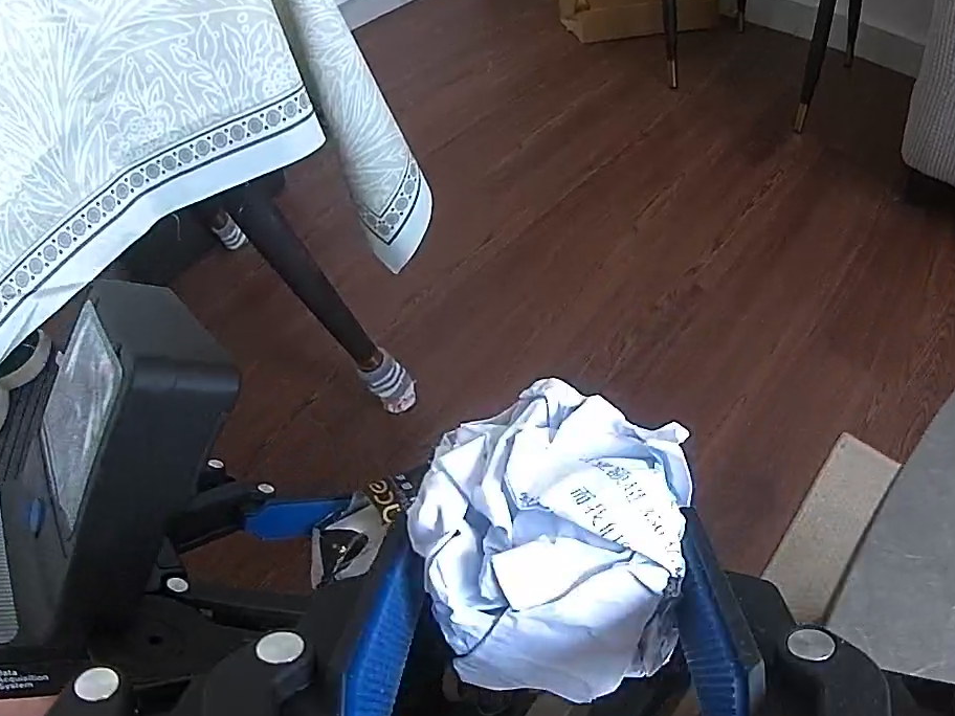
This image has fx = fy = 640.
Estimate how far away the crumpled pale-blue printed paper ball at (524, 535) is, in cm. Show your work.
True size ≈ 4.5 cm
Opposite edges: (408, 521), (682, 555)
Apparent size = sqrt((682 - 408)^2 + (555 - 521)^2) = 276 px
Depth = focal length * true size / apparent size = 640 * 4.5 / 276 = 10.4 cm
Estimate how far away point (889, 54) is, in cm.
129.4
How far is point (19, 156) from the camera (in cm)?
29.3
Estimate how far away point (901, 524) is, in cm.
14.7
